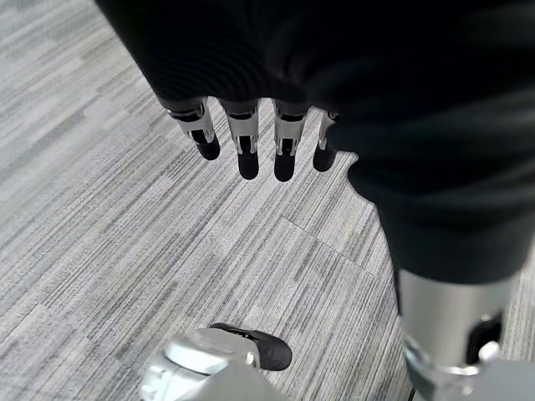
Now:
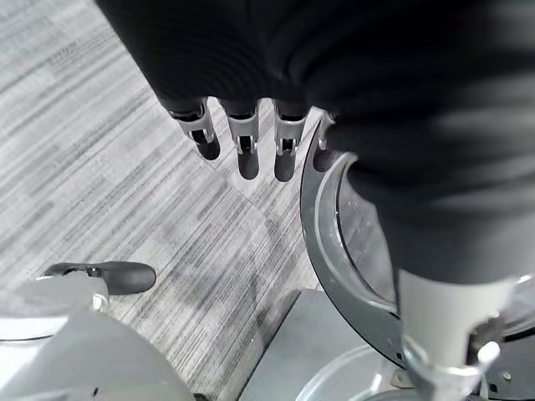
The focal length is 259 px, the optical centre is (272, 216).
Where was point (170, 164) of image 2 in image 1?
[263, 231]
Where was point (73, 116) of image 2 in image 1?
[184, 205]
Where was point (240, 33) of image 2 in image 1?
on the gripper
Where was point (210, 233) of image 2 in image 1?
[309, 294]
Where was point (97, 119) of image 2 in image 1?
[202, 203]
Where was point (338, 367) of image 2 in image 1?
out of view
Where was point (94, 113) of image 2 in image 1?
[199, 199]
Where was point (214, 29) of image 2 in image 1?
on the gripper
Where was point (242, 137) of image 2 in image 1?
on the gripper
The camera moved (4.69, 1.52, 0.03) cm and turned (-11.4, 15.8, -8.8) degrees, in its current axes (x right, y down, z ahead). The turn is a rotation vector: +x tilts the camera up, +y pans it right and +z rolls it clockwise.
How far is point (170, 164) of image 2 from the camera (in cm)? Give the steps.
Match in image 1: (263, 231)
Lens distortion: small
With the camera's turn undone = (263, 231) rotated by (11.4, -15.8, 8.8) degrees = (190, 171)
Disparity in x = 190 - 170 = 20 px
Pixels from centre = 190 - 272 = -82 px
Depth = (focal length * move right - pixels from centre * move ahead) / disparity = (259 * 4.69 - (-82) * 0.03) / 20 = (1214.71 - (-2.46)) / 20 = 1217.17 / 20 = 60.9 cm
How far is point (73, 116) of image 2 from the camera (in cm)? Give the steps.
Match in image 1: (184, 205)
Lens distortion: small
With the camera's turn undone = (184, 205) rotated by (11.4, -15.8, 8.8) degrees = (96, 124)
Disparity in x = 96 - 73 = 23 px
Pixels from centre = 96 - 272 = -176 px
Depth = (focal length * move right - pixels from centre * move ahead) / disparity = (259 * 4.69 - (-176) * 0.03) / 23 = (1214.71 - (-5.28)) / 23 = 1219.99 / 23 = 53.0 cm
